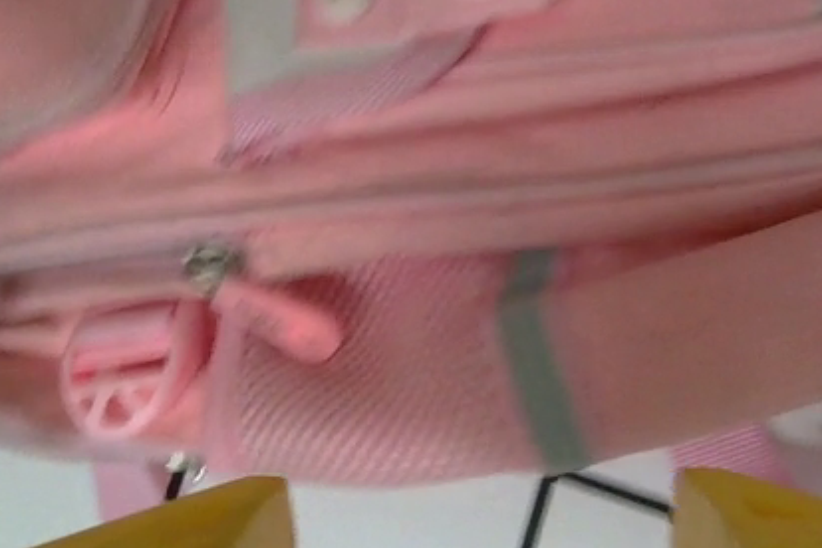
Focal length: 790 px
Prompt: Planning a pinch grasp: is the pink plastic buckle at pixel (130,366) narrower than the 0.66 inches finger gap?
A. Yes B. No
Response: B

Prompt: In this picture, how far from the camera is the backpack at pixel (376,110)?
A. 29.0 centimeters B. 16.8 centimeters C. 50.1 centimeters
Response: B

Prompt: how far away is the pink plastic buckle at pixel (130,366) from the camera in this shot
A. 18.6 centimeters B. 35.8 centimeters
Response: A

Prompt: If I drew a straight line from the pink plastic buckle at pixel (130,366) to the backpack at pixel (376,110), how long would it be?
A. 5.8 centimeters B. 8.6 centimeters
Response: B

